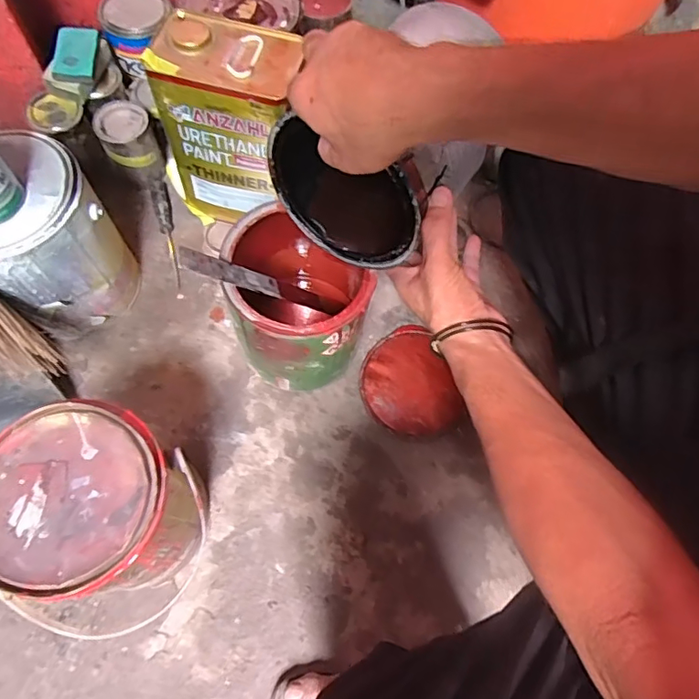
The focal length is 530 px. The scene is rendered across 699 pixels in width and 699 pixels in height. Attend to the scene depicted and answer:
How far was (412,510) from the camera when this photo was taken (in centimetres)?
65.1

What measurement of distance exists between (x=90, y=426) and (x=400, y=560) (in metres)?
0.38

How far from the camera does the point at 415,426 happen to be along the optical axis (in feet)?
2.22

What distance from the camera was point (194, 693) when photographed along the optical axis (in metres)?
0.56

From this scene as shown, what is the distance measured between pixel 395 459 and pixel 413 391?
9.0 cm

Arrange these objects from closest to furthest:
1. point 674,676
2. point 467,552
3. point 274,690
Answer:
point 674,676
point 274,690
point 467,552

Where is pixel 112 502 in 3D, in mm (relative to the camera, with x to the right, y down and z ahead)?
(-196, 127, 439)

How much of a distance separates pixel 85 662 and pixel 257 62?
0.66 meters

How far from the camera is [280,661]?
579 mm

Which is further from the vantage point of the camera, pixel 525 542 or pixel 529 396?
pixel 529 396

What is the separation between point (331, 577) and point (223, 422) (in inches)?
9.05

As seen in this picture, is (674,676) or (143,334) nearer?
(674,676)

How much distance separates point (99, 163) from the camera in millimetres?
782

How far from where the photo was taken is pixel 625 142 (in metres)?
0.29

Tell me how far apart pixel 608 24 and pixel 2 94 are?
0.76 meters

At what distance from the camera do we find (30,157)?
1.821ft

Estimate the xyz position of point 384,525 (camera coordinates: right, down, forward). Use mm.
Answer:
(43, 214, 644)

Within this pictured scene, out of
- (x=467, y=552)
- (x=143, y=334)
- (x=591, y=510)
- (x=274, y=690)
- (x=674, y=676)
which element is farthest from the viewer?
(x=143, y=334)

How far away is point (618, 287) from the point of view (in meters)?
0.45

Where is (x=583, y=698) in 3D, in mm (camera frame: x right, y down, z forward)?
(102, 153, 233)

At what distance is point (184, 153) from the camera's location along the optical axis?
651 mm

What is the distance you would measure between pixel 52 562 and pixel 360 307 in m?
0.34

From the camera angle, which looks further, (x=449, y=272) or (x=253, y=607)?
(x=253, y=607)
